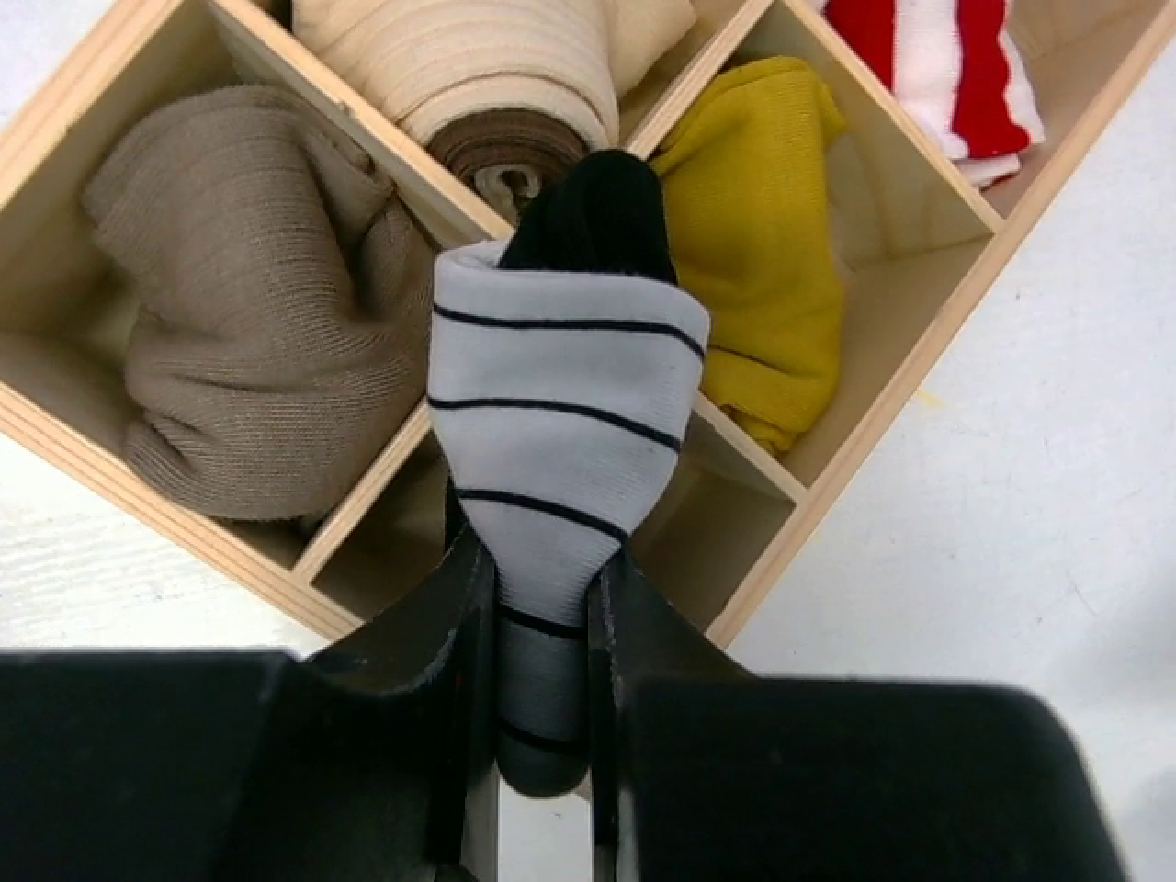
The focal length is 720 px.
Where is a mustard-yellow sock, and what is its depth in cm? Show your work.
Pixel: (741, 164)
Edges: (745, 428), (749, 64)
Size in the image = √((749 - 745)² + (428 - 64)²) = 364 px
Real size ≈ 7.5 cm
Depth = focal length · real size / size in the image = 720 · 7.5 / 364 = 14.8 cm
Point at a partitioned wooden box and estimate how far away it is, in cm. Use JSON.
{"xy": [925, 243], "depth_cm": 17.6}
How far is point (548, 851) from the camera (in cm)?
20.6
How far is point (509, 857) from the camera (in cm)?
20.4
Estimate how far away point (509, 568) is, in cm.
11.1
